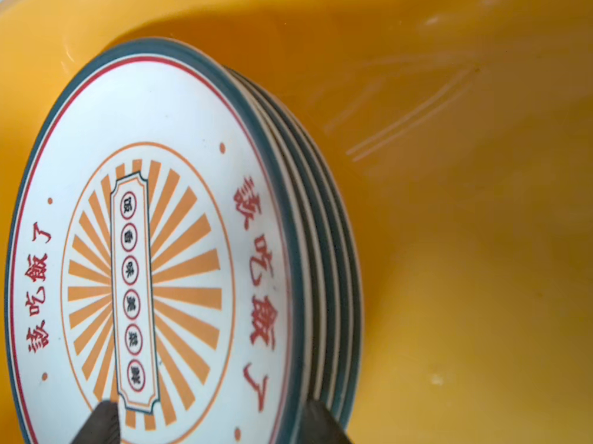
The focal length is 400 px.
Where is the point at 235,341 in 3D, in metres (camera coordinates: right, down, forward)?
(-0.020, 0.035, 0.126)

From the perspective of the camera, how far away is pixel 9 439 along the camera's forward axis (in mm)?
213

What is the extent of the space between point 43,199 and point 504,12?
200 millimetres

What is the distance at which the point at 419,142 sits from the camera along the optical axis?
139mm

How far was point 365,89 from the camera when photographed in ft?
0.479

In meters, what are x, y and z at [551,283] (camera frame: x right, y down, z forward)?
(0.065, 0.015, 0.125)

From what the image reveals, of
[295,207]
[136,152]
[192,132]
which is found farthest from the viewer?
[136,152]

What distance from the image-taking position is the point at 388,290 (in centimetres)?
14.2

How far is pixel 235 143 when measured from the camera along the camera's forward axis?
12.1 cm

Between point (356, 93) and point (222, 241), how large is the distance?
69 millimetres

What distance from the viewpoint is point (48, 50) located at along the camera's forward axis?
16.6cm

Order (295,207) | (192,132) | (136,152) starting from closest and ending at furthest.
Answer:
1. (295,207)
2. (192,132)
3. (136,152)

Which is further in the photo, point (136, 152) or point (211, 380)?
point (136, 152)

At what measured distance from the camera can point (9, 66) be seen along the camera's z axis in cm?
17.2

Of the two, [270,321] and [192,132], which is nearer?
[270,321]

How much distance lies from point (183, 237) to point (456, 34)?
0.108m

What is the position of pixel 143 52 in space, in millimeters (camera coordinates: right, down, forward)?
(-59, -61, 140)

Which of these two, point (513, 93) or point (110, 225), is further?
point (110, 225)

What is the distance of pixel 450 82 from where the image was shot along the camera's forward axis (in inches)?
5.30

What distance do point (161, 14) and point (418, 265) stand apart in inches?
4.97

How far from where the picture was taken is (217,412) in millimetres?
128

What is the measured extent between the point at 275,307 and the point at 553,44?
10.2 cm

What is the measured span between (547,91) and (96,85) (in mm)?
160
